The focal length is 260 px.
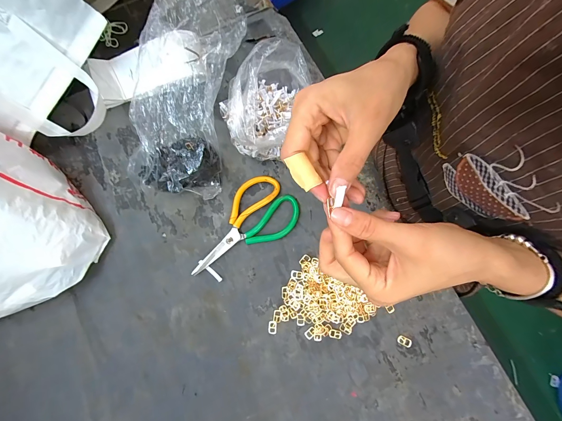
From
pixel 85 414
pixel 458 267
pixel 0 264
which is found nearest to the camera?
pixel 458 267

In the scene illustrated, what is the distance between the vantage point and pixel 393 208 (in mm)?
411

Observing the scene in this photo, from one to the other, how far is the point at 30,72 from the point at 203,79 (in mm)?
259

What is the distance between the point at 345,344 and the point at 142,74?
53.9 centimetres

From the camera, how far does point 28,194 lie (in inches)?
14.57

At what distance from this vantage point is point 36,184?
0.381 meters

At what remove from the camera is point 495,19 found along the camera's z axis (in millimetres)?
182

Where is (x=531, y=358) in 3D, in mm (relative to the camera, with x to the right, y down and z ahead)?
(1002, 592, 1050)

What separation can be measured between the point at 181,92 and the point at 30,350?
457mm

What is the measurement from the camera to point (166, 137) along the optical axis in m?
0.379

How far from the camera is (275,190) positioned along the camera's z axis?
433mm

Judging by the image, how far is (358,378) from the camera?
38.4 centimetres

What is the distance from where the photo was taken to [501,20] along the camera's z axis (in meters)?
0.178

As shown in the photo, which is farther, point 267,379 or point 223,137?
point 223,137

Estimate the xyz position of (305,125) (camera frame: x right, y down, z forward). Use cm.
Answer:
(1.7, -6.0, 18.6)

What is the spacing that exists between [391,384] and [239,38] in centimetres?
56.5

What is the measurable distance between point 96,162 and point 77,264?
0.581ft

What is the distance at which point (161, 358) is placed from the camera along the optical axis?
0.395 metres

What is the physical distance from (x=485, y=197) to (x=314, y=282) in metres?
0.248

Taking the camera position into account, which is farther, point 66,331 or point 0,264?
point 66,331

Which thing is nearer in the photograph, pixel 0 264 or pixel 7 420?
pixel 0 264

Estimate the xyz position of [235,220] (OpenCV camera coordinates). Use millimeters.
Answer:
(-74, 16, 425)

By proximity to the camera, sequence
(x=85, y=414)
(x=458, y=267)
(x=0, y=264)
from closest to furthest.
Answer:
(x=458, y=267), (x=0, y=264), (x=85, y=414)
